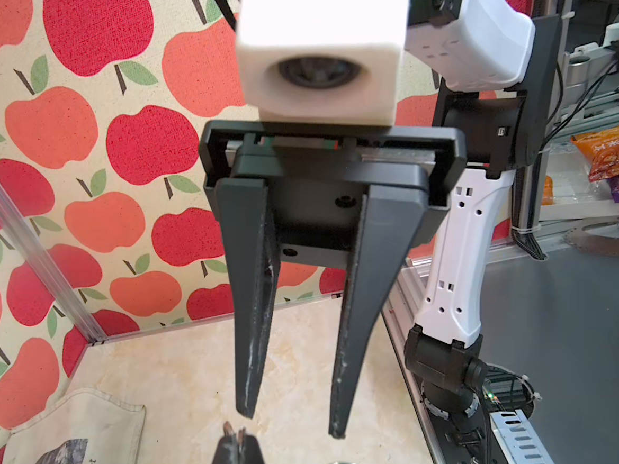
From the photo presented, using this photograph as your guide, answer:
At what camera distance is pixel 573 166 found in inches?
33.86

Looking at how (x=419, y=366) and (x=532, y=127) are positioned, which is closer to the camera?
(x=532, y=127)

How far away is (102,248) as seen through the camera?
2.437 ft

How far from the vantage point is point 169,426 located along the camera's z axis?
59.6cm

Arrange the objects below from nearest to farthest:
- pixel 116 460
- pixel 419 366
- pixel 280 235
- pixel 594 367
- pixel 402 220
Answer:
pixel 402 220, pixel 280 235, pixel 419 366, pixel 116 460, pixel 594 367

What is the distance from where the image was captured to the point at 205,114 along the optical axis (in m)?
0.626

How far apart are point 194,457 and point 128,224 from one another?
1.490ft

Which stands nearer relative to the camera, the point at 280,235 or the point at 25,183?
the point at 280,235

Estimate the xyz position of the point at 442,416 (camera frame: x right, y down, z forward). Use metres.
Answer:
(0.181, 0.246, 0.543)

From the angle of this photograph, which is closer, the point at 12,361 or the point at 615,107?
the point at 12,361

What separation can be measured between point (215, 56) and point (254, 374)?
0.575 meters

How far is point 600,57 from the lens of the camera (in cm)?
65.2

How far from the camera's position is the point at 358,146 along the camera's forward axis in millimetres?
151

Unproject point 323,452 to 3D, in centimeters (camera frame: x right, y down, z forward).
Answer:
(1.7, 30.9, 53.3)

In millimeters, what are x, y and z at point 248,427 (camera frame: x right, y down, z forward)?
(-105, 308, 576)

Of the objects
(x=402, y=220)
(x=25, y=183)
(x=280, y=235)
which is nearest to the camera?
(x=402, y=220)

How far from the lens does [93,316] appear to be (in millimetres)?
840

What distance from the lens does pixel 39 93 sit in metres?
0.570

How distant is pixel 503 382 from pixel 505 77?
410mm

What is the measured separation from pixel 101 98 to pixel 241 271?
2.050ft

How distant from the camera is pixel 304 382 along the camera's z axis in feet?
2.072

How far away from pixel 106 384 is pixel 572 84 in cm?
99.3

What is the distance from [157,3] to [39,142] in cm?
33.9
